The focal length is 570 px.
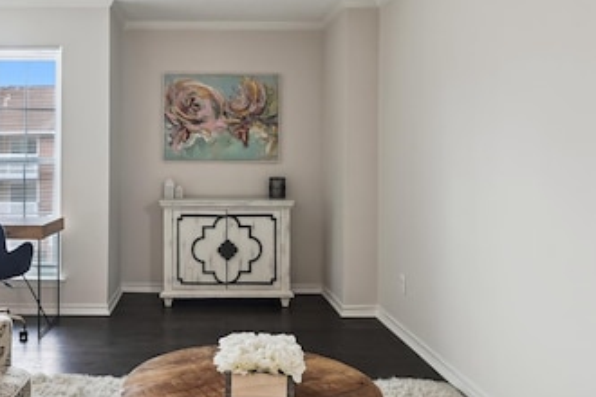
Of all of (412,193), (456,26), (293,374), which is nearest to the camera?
(293,374)

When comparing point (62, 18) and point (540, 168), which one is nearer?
point (540, 168)

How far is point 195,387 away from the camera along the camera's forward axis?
67.1 inches

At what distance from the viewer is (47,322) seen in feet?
12.8

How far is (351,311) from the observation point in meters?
4.52

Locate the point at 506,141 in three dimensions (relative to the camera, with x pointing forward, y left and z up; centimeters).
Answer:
(270, -88, 26)

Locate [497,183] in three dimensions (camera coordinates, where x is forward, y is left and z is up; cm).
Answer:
(278, -86, 8)

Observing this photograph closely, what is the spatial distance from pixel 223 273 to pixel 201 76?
171 centimetres

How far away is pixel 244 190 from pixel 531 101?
9.58 feet

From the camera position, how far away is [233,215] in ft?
15.2

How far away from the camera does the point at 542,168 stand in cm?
245

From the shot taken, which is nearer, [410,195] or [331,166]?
[410,195]

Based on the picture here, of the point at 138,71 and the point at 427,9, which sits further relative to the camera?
the point at 138,71

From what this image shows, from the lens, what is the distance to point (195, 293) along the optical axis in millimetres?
4619

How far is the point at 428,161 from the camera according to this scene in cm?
355

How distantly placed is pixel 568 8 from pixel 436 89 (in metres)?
1.17

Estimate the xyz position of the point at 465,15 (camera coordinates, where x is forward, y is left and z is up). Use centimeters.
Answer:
(306, -82, 93)

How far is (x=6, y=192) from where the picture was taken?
166 inches

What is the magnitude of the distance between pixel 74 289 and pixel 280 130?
221 centimetres

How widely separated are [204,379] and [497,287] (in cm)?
157

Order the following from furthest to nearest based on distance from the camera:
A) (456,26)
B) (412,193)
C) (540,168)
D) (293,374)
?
(412,193) → (456,26) → (540,168) → (293,374)

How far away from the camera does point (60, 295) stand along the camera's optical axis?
412 cm

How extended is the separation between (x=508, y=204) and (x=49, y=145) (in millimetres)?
3319
